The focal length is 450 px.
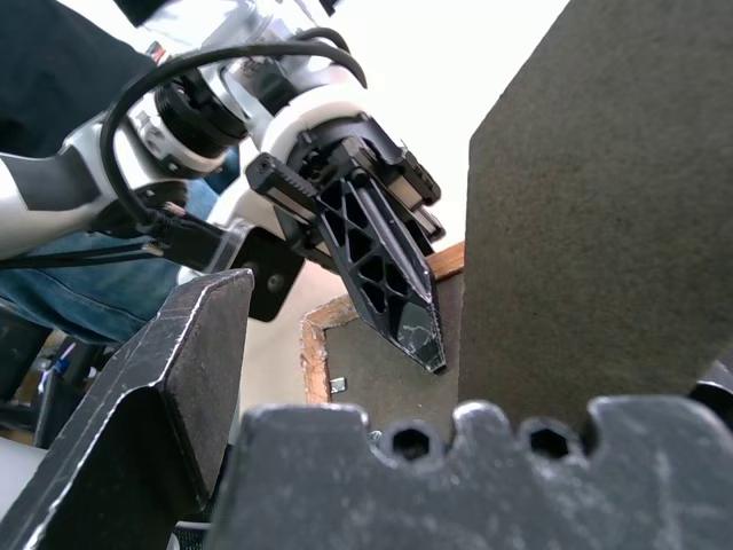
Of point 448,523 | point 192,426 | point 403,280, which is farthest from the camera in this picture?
point 403,280

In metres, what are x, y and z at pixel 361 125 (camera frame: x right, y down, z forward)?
(0.000, -0.055, 0.167)

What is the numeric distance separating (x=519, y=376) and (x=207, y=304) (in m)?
0.052

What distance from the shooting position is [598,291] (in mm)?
63

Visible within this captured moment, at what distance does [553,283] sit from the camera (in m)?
0.067

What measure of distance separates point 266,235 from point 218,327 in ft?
0.389

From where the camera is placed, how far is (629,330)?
6.1 cm

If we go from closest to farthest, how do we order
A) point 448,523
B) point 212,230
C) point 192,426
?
point 448,523 → point 192,426 → point 212,230

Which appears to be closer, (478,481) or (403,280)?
(478,481)

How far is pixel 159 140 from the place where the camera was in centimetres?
21.5

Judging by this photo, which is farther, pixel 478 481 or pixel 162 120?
pixel 162 120

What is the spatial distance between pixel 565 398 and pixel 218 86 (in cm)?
18.3

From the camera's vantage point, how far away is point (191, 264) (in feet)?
0.611

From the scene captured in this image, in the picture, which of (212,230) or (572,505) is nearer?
(572,505)

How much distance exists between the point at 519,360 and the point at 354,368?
4.52 inches

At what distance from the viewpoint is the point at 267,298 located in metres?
0.195

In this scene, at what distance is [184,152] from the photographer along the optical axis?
21.9 centimetres

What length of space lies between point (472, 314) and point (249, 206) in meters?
0.129

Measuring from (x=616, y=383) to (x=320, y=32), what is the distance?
0.579ft

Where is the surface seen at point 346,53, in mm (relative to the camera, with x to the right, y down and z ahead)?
(-6, -89, 181)

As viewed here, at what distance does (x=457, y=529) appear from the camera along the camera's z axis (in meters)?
0.035

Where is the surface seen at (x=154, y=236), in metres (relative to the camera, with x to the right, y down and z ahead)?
(-0.082, -0.015, 0.179)

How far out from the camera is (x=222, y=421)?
0.076 metres
